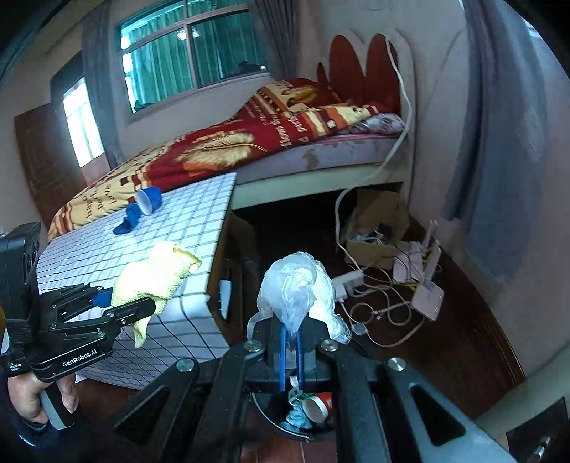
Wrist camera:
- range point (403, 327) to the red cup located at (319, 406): 40.0 centimeters
